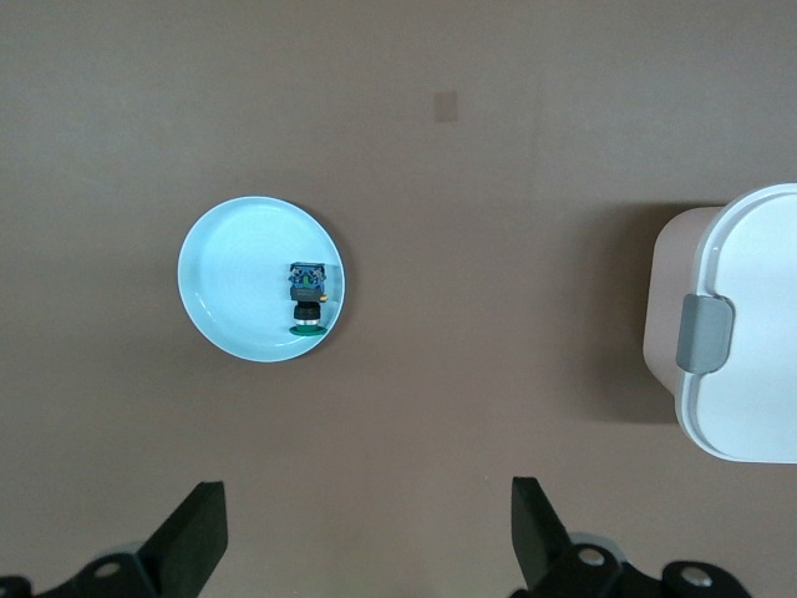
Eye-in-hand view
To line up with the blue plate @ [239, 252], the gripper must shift left.
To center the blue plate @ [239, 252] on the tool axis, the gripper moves 0.171 meters to the left and 0.087 meters up.
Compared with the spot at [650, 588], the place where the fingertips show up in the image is higher.
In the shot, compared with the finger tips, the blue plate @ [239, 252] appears higher.
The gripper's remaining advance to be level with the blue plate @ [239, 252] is 0.380 meters.
